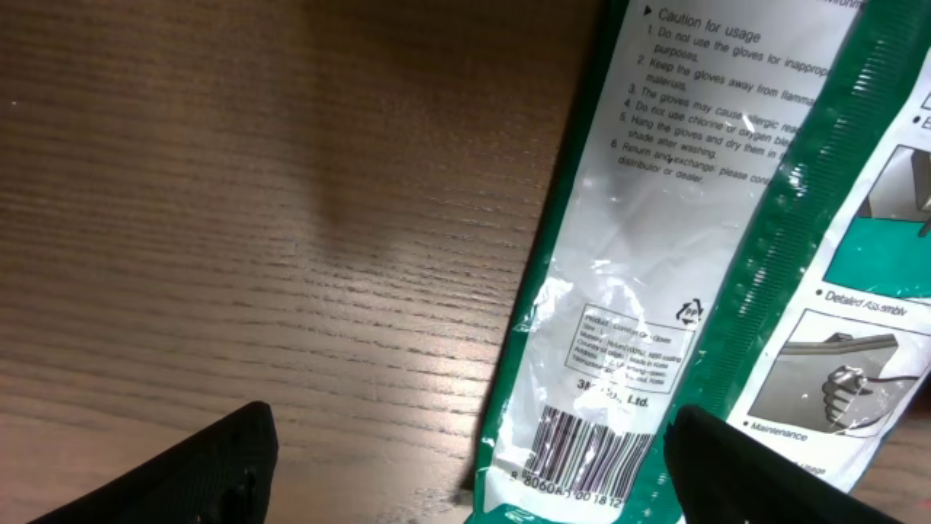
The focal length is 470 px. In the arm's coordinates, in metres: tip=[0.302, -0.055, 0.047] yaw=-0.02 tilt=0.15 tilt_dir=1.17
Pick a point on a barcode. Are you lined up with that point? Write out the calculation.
Barcode: at (586, 459)
Going straight down, the gripper lands at: (456, 317)
Gap right in the image ≈ 0.042 m
Gap up in the image ≈ -0.045 m
Image right, in the arm's axes = (cos(yaw), sin(yaw)) = (cos(-0.02), sin(-0.02)) = (1.000, -0.020)
Image up, in the arm's axes = (-sin(yaw), cos(yaw)) = (0.020, 1.000)
Move = gap right × image right + gap up × image up = 0.042 × (1.000, -0.020) + (-0.045) × (0.020, 1.000) = (0.041, -0.046) m
Target = tip + move = (0.302, -0.055) + (0.041, -0.046) = (0.343, -0.101) m
Length of the move = √(0.041² + (-0.046)²) = 0.062 m
Lined up (within 0.02 m)? 0.062 ≥ 0.02, so no
